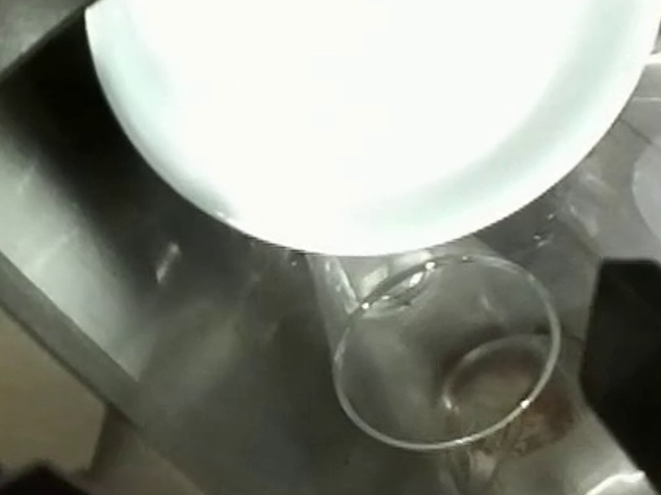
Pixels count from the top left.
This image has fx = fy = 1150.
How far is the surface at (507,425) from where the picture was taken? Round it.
0.48 metres

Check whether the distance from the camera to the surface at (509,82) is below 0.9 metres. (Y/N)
Y

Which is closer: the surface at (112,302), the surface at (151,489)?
The surface at (151,489)

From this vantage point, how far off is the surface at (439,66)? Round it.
0.37 metres

